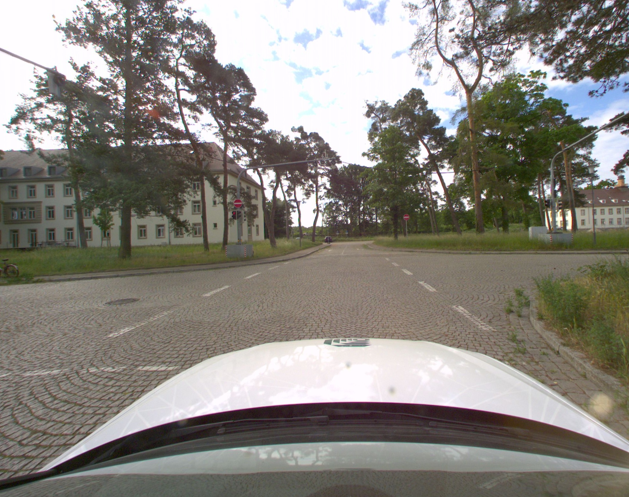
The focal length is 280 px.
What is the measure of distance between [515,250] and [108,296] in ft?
72.9

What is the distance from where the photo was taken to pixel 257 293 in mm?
7940

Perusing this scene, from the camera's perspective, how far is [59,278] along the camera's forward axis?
46.4 feet

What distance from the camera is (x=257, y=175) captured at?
26588mm

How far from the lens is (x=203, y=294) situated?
27.4ft

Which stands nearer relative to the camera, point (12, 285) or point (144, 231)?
point (12, 285)

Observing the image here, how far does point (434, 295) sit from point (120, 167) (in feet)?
61.8

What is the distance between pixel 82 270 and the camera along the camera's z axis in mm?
16287

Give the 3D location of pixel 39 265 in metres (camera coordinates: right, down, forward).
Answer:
(-16.49, 0.95, 18.91)

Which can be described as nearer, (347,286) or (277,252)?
(347,286)

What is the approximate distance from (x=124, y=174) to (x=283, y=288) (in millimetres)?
18535

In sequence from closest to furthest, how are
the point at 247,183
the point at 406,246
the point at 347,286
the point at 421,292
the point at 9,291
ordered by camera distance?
1. the point at 421,292
2. the point at 347,286
3. the point at 9,291
4. the point at 406,246
5. the point at 247,183

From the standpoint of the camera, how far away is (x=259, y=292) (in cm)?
811

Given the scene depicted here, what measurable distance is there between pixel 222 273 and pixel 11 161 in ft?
220

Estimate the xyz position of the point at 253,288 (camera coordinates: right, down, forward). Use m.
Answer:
(-1.79, 1.17, 8.78)

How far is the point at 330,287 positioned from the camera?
8.23m

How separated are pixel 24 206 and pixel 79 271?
4784cm

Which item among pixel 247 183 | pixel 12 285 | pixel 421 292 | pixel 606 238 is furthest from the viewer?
pixel 247 183

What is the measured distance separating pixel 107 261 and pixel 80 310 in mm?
13122

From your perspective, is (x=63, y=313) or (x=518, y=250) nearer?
(x=63, y=313)

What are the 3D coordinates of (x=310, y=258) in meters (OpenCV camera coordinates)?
(-0.15, 0.67, 20.92)

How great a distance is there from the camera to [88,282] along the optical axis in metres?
12.8

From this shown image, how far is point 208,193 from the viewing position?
147 feet
